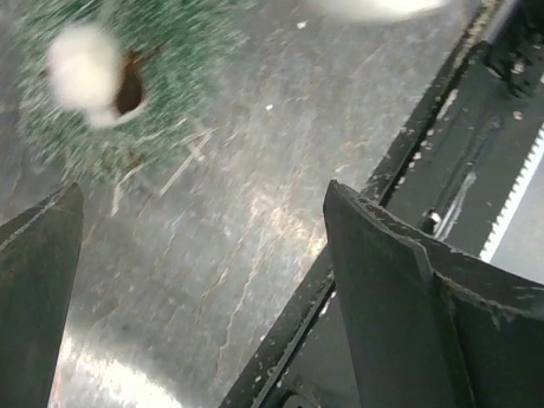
Suppose a fan blew on the white cotton ornament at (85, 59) from the side that faces the centre of the picture. Which way would it get pushed, right or left?
left
After exchanging the two side halves of this picture, would the left half contain the white cotton ornament?
no
